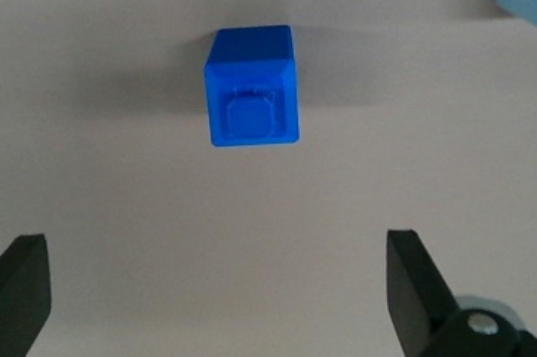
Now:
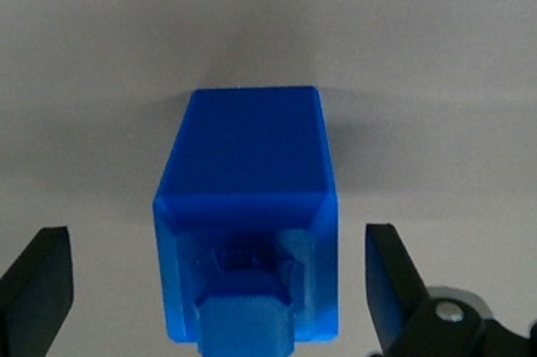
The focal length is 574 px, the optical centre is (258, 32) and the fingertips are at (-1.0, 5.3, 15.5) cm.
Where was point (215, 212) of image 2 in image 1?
[235, 70]
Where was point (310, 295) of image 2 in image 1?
[283, 116]
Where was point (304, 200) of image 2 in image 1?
[278, 63]
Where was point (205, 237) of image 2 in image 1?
[230, 83]
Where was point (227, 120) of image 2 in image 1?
[238, 40]
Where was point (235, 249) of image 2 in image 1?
[245, 87]
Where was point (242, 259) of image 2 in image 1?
[249, 90]
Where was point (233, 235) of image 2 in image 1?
[244, 81]
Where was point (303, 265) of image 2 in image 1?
[279, 97]
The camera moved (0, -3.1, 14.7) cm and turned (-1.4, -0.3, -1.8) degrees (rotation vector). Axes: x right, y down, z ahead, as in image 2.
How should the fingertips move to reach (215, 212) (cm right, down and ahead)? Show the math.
Match in image 1: (235, 70)
Lens distortion: small
Corrected for the turn = (235, 70) rotated by (1.4, 0.3, 1.8) degrees = (237, 55)
Disparity in y = 55 − 212 = -157 px
Pixels from centre = 55 − 32 = 23 px
Depth = (focal length × move down − pixels from centre × move ahead) / disparity = (574 × (-3.1) − 23 × 14.7) / (-157) = (-1779.4 − 338.1) / (-157) = -2117.5 / (-157) = 13.5 cm
Right of the camera = (x − centre x) × depth / focal length = (215 − 258) × 13.5 / 574 = -1.0 cm
Down from the camera = (y − centre y) × depth / focal length = (212 − 32) × 13.5 / 574 = 4.2 cm
From the fingertips = (right, down, depth) − fingertips = (-1.0, 4.2, 13.5) − (-1.0, 5.3, 15.5) = (0.0, -1.1, -2.0) cm
Between the fingers? maybe
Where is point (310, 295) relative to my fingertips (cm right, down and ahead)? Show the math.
Match in image 1: (283, 116)
Lens distortion: small
Corrected for the turn = (283, 116) rotated by (1.4, 0.3, 1.8) degrees = (284, 103)
Disparity in y = 103 − 295 = -192 px
Pixels from centre = 103 − 32 = 71 px
Depth = (focal length × move down − pixels from centre × move ahead) / disparity = (574 × (-3.1) − 71 × 14.7) / (-192) = (-1779.4 − 1043.7) / (-192) = -2823.1 / (-192) = 14.7 cm
Right of the camera = (x − centre x) × depth / focal length = (310 − 258) × 14.7 / 574 = 1.3 cm
Down from the camera = (y − centre y) × depth / focal length = (295 − 32) × 14.7 / 574 = 6.7 cm
From the fingertips = (right, down, depth) − fingertips = (1.3, 6.7, 14.7) − (-1.0, 5.3, 15.5) = (2.3, 1.4, -0.8) cm
Between the fingers? maybe
